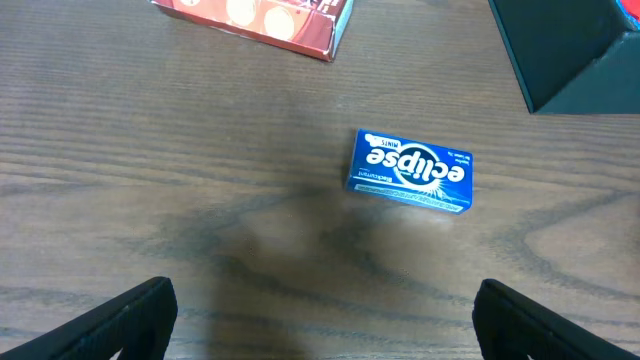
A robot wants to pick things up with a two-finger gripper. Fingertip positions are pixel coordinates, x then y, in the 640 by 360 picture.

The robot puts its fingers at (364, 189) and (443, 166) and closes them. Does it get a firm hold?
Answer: No

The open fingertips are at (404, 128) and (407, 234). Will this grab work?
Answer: Yes

